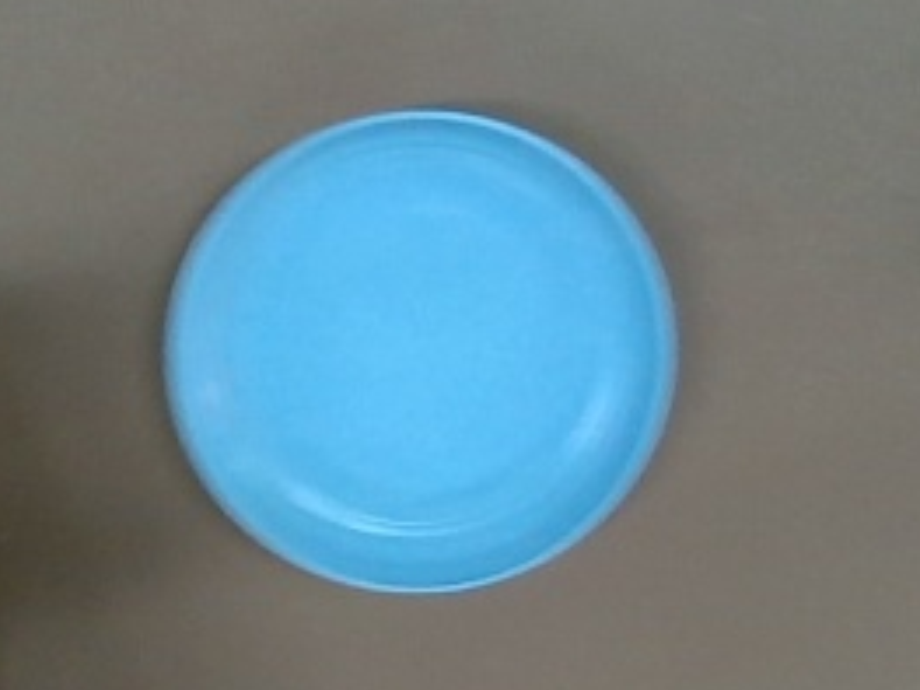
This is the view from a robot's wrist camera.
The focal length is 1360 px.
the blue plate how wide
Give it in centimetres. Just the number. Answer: 20.3
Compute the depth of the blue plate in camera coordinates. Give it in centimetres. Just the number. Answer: 55.3
